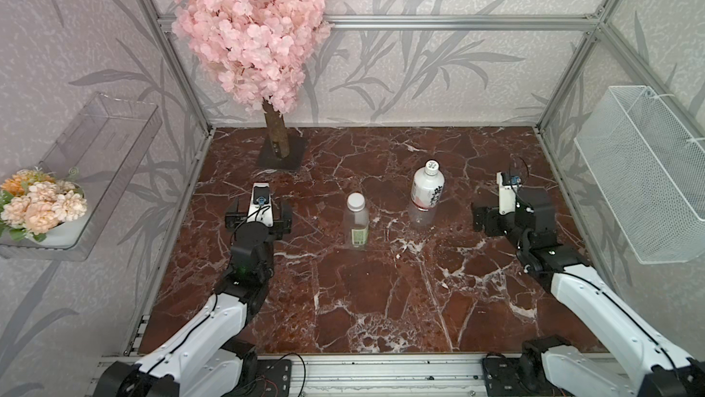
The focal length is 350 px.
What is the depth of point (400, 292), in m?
0.874
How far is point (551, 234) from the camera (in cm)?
63.8
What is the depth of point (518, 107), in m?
1.228
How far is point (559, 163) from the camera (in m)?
1.183
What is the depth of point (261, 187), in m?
0.711
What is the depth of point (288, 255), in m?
0.930
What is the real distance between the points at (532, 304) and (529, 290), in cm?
3.4
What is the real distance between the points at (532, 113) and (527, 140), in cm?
10.8
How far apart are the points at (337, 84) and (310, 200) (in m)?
0.384
